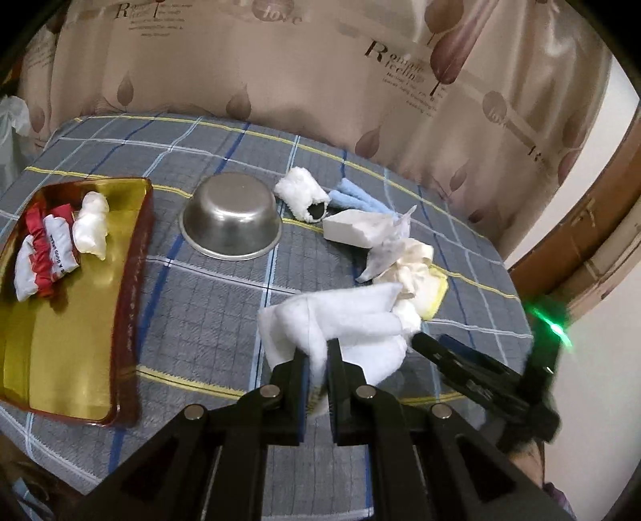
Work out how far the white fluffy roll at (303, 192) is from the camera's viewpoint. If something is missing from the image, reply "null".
I'd estimate 304 mm.
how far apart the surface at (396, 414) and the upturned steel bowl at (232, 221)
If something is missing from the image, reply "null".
225 mm or so.
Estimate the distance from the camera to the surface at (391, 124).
Estimated at 424 mm.
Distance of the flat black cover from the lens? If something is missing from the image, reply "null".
null
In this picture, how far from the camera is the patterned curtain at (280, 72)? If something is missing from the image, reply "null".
Close to 331 mm.
